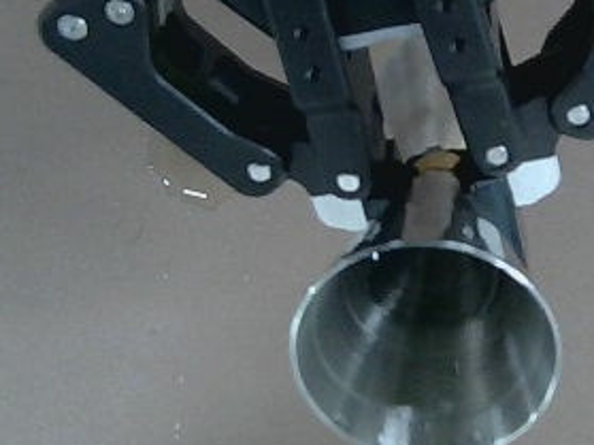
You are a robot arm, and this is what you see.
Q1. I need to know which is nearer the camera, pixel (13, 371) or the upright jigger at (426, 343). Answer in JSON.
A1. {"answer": "upright jigger at (426, 343)"}

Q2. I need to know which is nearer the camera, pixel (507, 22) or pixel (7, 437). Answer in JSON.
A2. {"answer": "pixel (507, 22)"}

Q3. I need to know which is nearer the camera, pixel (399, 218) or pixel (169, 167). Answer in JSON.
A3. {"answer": "pixel (399, 218)"}

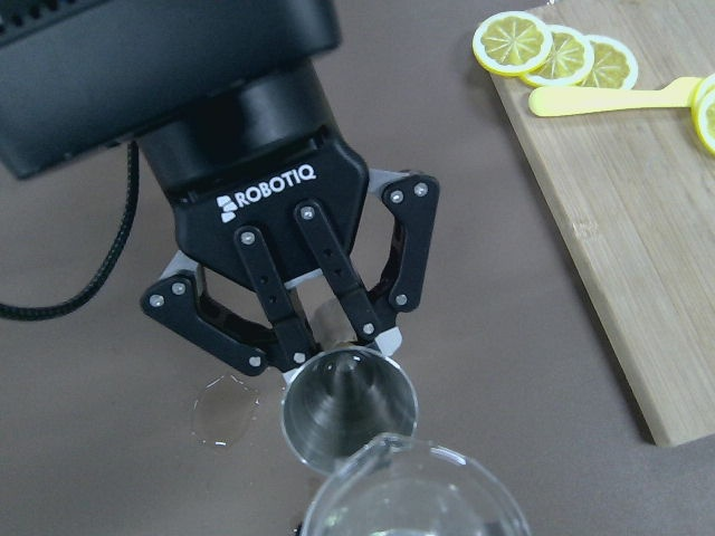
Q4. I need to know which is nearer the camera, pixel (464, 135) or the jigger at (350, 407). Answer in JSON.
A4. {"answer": "jigger at (350, 407)"}

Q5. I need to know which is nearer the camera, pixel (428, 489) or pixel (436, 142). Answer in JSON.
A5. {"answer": "pixel (428, 489)"}

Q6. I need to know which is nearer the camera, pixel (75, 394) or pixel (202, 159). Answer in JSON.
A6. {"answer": "pixel (202, 159)"}

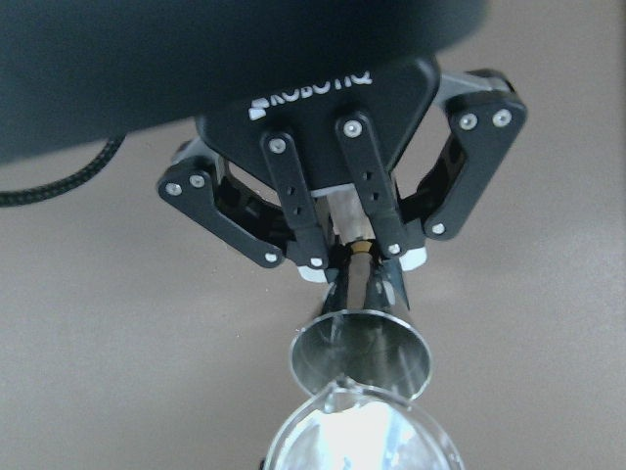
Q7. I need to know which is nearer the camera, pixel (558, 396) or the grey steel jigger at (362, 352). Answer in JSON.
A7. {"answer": "grey steel jigger at (362, 352)"}

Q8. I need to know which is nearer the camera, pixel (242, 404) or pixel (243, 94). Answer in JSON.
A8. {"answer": "pixel (243, 94)"}

